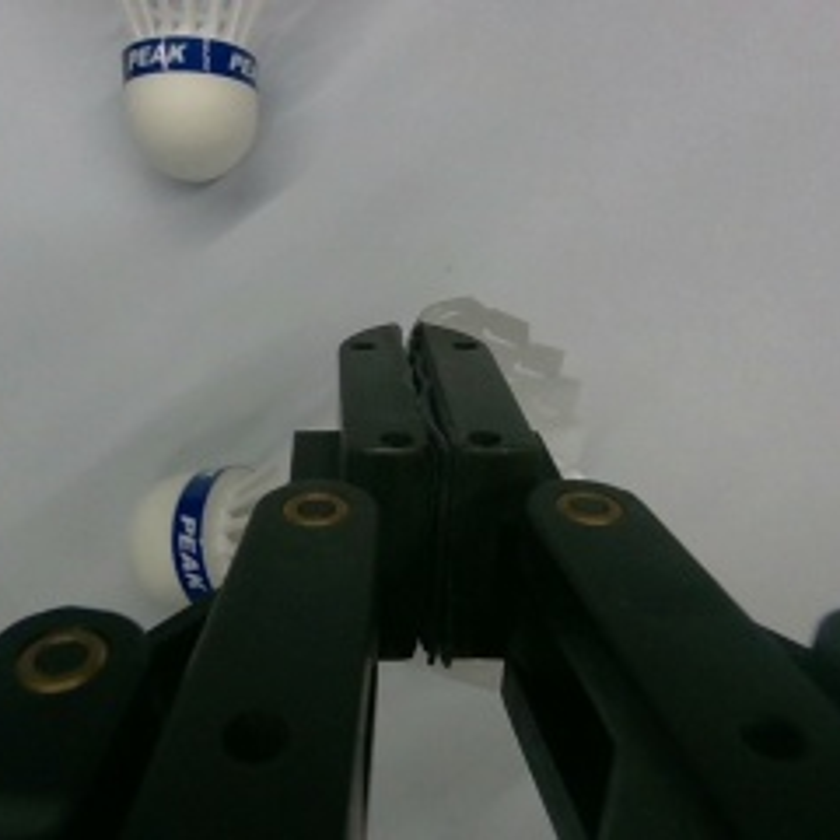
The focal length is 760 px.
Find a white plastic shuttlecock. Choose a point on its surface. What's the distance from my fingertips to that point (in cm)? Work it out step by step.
Where the fingertips would meet: pixel (421, 434), depth: about 11.2 cm
White plastic shuttlecock: pixel (187, 57), depth: about 13.7 cm
Forward = object depth - fingertip depth = 13.7 - 11.2 = 2.5 cm
Right of the fingertips: about -4.0 cm
Down from the fingertips: about -6.8 cm
Distance = sqrt(forward^2 + right^2 + down^2) = sqrt(2.5^2 + (-4.0)^2 + (-6.8)^2) = 8.3 cm
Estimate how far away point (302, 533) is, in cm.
7.6
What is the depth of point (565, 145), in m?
0.163
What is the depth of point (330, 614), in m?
0.065
